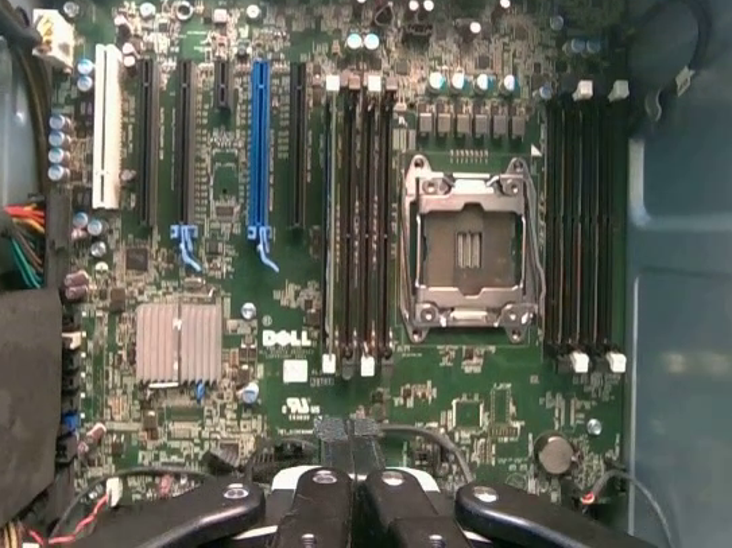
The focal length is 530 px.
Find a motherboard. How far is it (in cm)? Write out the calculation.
Pixel: (321, 185)
Endpoints: (74, 225), (621, 227)
Size in pixels = √((621 − 74)² + (227 − 225)²) = 547 px
Physical size ≈ 30.4 cm
Distance = focal length × physical size ÷ size in pixels = 530 × 30.4 ÷ 547 = 29.5 cm
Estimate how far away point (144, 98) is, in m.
0.28
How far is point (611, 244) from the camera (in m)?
0.30
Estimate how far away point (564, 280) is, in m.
0.30
